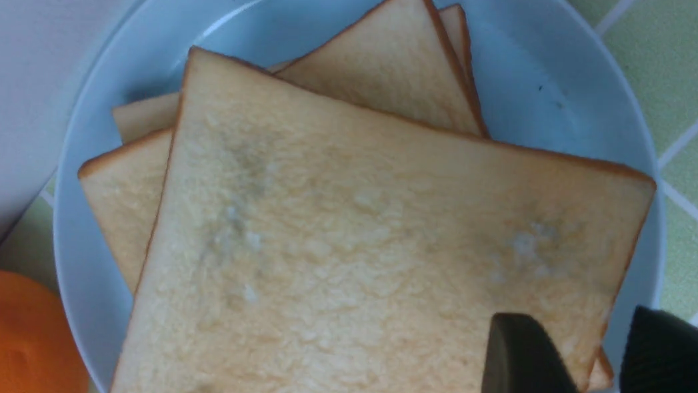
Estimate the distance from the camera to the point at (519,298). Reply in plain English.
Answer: It's 0.143 m away.
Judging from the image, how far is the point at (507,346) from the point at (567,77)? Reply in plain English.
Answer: Best guess: 0.115 m.
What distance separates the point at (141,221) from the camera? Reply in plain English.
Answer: It's 0.173 m away.
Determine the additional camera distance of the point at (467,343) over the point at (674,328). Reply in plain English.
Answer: Depth difference is 0.039 m.
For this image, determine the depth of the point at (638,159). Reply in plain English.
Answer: 0.179 m.
